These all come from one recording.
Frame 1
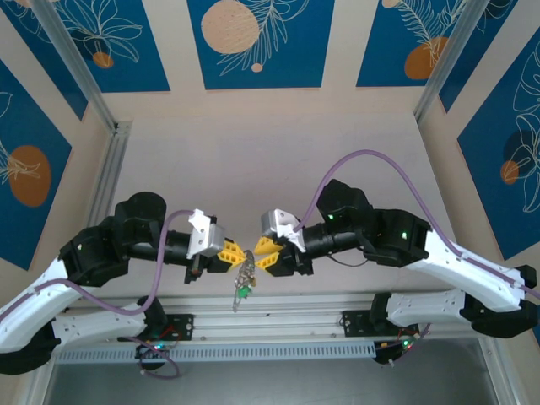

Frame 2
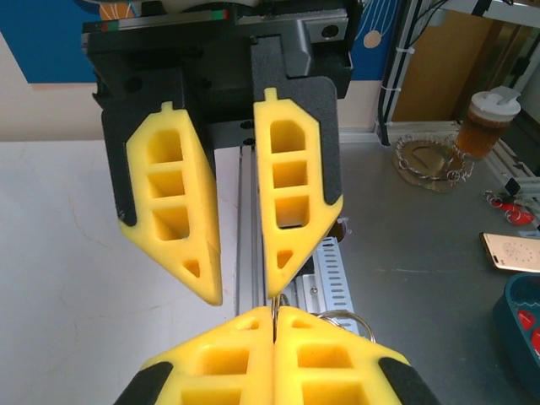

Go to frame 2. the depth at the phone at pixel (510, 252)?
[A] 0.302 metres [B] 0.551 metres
[B] 0.551 metres
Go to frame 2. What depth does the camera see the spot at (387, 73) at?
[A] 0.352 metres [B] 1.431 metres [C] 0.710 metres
[C] 0.710 metres
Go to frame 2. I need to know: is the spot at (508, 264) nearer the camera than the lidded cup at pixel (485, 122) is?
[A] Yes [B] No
[A] Yes
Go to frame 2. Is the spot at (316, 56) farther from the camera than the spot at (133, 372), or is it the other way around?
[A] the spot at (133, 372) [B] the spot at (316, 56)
[A] the spot at (133, 372)
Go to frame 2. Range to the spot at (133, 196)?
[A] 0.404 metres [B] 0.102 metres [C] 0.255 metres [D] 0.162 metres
[B] 0.102 metres
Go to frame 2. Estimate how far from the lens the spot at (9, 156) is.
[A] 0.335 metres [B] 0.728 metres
[B] 0.728 metres
